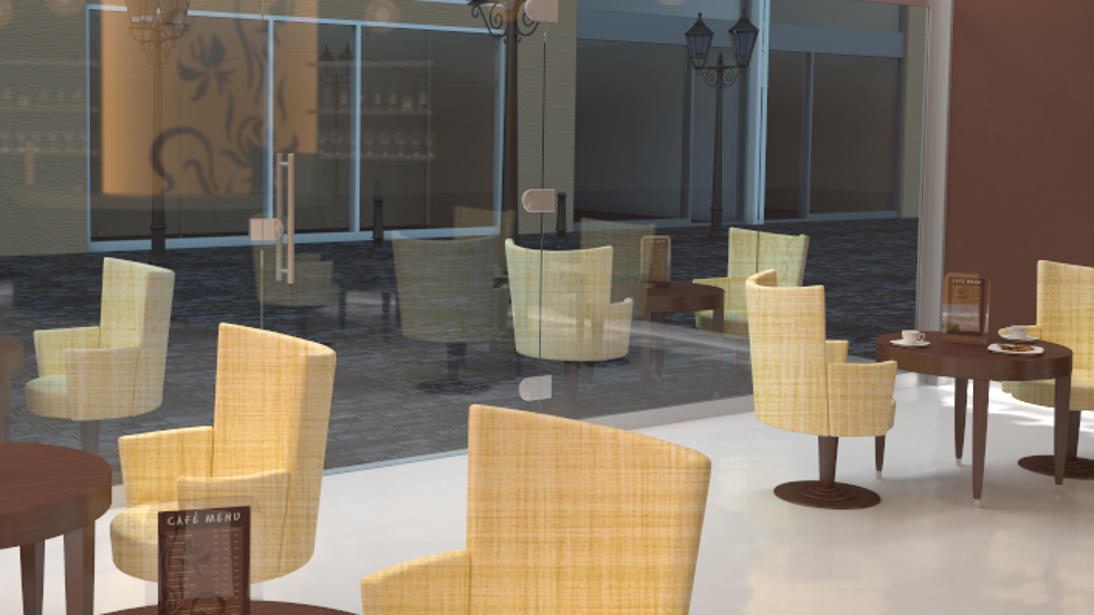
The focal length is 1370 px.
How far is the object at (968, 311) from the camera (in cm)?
655.9
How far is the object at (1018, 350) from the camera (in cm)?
632.0
